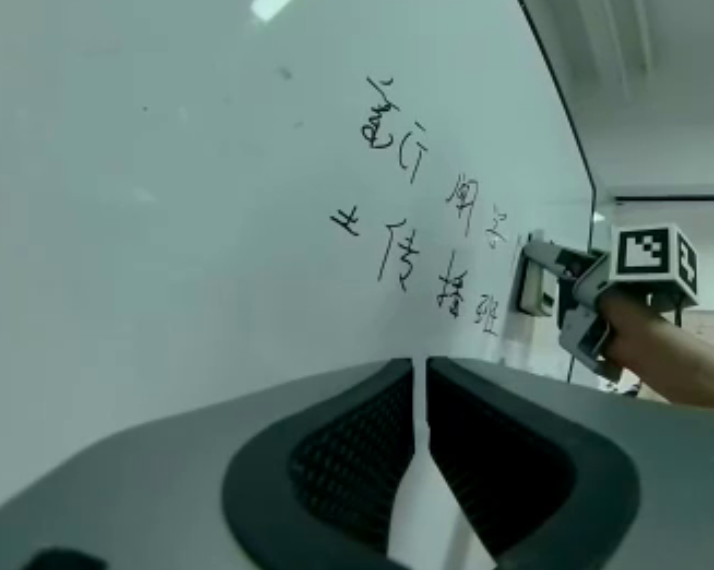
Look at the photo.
Query: Measure how far point (x=201, y=77) and the eraser at pixel (x=540, y=276) are from each other. Measure in m. Tell me briefly.
Result: About 0.405 metres.
Query: How far does the eraser at pixel (x=540, y=276) lie from the point of view of this shot (m)? Answer in a sentence.
Result: Its depth is about 0.381 metres.
Query: Quick one: depth of point (x=632, y=99) (m)? Answer in a sentence.
Result: The depth is 1.569 metres.
Query: What's the 3D distance point (x=522, y=7) to point (x=143, y=191) (m)? Tell me briefly.
Result: Estimated: 0.554 metres.
